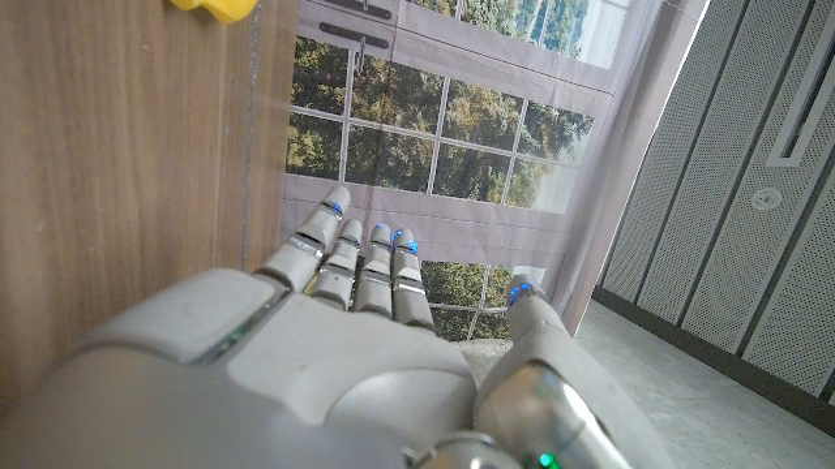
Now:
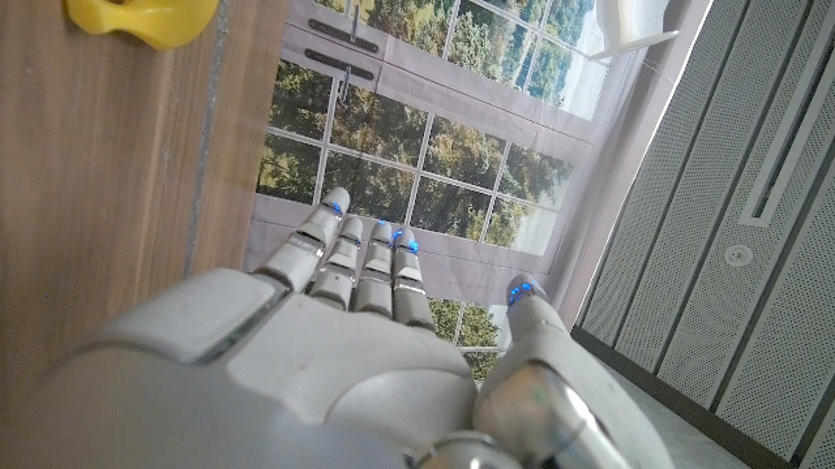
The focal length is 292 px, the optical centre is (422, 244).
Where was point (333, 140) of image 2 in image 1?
[353, 113]
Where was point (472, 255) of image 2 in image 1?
[494, 219]
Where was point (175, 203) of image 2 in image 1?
[234, 177]
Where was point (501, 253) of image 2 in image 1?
[523, 214]
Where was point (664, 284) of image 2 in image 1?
[687, 234]
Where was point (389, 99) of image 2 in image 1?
[405, 67]
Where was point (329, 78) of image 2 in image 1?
[345, 51]
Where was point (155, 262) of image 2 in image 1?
[224, 231]
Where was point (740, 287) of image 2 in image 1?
[768, 231]
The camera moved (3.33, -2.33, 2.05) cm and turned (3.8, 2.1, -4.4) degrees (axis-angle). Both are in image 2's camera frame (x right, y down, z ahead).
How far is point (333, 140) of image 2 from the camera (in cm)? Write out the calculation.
Match in image 1: (353, 113)
Lens distortion: small, but non-square pixels can throw off triangulation
Depth by eye ~ 57.3 cm
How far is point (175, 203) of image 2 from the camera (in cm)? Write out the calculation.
Match in image 1: (234, 177)
Lens distortion: small
With the camera's turn undone = (234, 177) rotated by (-3.8, -2.1, 4.4) degrees = (226, 181)
Disparity in x = 226 - 175 = 51 px
Pixels from centre = 226 - 422 = -196 px
Depth = (focal length * move right - pixels from centre * move ahead) / disparity = (292 * 3.33 - (-196) * 2.05) / 51 = (972.36 - (-401.8)) / 51 = 1374.16 / 51 = 26.9 cm
